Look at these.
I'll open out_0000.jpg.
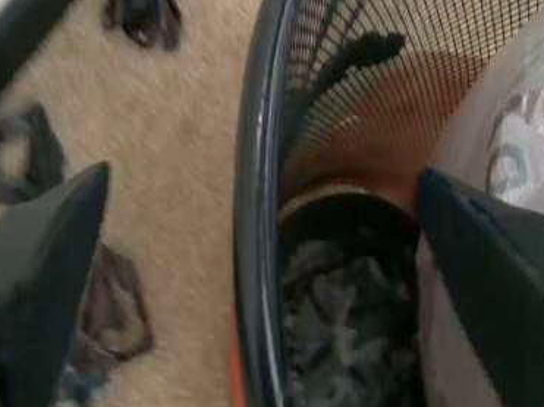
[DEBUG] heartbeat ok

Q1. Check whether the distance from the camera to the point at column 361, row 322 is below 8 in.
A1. no

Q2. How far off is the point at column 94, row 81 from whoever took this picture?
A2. roughly 14.3 in

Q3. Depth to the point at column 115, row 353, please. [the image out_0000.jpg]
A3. roughly 12.8 in

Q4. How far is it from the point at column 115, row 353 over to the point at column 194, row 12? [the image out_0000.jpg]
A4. roughly 8.5 in

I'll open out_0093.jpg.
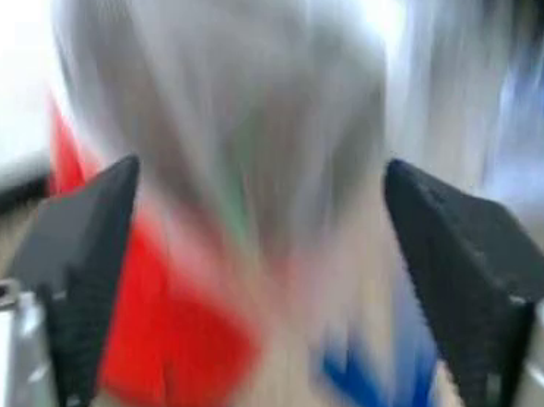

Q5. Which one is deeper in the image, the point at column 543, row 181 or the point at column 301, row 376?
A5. the point at column 543, row 181

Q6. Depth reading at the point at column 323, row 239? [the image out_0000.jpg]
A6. roughly 14.9 in

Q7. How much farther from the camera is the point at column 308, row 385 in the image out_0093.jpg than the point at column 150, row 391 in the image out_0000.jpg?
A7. 9.5 in

